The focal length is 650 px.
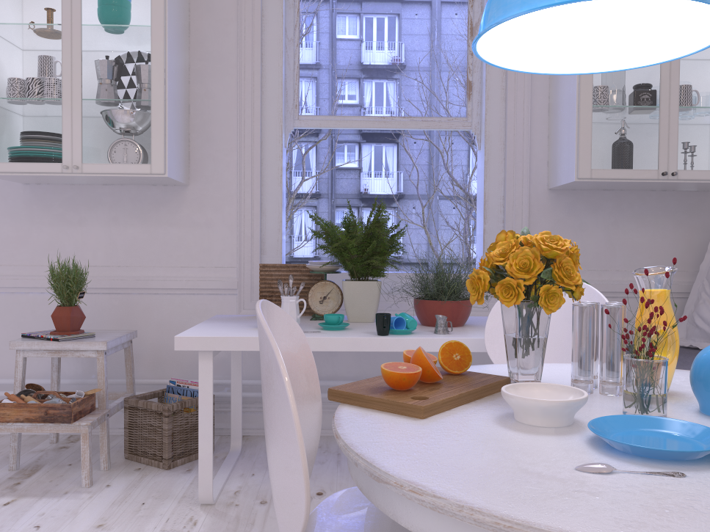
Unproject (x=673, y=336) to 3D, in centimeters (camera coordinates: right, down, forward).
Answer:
(66, 15, 134)

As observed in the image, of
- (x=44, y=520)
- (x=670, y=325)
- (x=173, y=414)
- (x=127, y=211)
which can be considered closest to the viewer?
(x=670, y=325)

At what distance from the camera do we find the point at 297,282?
116 inches

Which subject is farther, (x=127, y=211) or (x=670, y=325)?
(x=127, y=211)

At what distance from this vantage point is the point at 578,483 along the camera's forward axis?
2.72ft

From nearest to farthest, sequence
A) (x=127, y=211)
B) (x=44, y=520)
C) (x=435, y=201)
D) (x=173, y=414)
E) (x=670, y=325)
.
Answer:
(x=670, y=325), (x=44, y=520), (x=173, y=414), (x=127, y=211), (x=435, y=201)

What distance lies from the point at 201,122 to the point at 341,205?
341 centimetres

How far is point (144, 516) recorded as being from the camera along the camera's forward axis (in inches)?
87.9

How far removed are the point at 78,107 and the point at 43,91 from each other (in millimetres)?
163

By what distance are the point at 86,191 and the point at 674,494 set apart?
306cm

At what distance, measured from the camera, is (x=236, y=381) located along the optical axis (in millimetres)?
2945

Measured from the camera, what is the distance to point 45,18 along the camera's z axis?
2.83 metres

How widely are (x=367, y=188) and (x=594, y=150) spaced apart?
384cm

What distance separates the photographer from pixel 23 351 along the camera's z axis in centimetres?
270

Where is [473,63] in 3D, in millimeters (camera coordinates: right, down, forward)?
(614, -1052, 3381)

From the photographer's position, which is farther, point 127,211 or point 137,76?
point 127,211

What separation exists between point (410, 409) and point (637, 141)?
2.22 m

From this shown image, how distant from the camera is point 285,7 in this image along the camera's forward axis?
3.36 meters

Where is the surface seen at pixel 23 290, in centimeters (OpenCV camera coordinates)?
(-164, 12, 324)

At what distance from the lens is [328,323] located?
2461 millimetres

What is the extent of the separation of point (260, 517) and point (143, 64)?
1934mm

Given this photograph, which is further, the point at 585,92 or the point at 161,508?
the point at 585,92

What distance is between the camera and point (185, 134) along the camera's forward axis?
10.4ft
